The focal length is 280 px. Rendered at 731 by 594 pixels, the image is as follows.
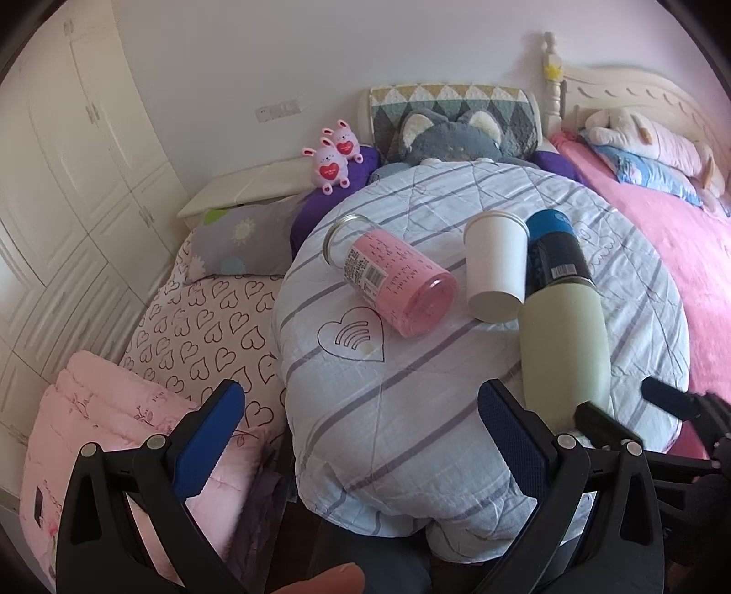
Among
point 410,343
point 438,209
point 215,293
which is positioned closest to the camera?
point 410,343

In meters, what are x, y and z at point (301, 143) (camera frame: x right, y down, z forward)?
(-0.298, -0.818, 1.275)

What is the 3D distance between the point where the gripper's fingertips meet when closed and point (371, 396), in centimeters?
10.1

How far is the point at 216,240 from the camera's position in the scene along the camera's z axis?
3.460 ft

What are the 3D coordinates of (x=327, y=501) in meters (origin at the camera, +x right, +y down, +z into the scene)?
(-0.035, 0.221, 0.252)

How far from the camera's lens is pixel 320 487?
0.245 m

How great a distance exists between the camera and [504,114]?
79.0 cm

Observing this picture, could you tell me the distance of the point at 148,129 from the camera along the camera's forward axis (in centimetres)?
120.4

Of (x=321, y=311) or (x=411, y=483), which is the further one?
(x=321, y=311)

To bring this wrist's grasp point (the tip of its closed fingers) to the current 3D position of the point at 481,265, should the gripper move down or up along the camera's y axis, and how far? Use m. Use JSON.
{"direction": "up", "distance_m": 0.066}

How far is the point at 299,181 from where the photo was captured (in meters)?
1.145

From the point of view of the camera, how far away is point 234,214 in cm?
108.9

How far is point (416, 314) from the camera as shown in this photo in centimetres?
22.2

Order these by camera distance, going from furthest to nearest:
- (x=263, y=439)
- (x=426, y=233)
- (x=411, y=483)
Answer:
(x=263, y=439) → (x=426, y=233) → (x=411, y=483)

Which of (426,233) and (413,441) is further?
(426,233)

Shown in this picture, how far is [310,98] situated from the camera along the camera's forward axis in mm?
1073

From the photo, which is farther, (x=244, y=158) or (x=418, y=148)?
(x=244, y=158)

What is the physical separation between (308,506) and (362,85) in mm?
1411

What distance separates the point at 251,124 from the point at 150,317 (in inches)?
43.62

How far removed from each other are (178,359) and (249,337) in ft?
1.044

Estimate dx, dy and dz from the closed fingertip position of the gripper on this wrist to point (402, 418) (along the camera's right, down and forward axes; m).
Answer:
(0.034, 0.056, 0.074)

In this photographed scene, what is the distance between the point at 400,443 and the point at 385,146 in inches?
41.89

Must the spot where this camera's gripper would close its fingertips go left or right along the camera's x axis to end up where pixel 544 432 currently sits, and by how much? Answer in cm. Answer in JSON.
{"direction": "right", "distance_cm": 5.9}

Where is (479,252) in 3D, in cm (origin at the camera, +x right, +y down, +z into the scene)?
(10.9, -4.4, 23.7)

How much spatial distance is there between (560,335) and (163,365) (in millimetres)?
1135

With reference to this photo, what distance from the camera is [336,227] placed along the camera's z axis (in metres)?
0.281

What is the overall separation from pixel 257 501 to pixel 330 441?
0.465m
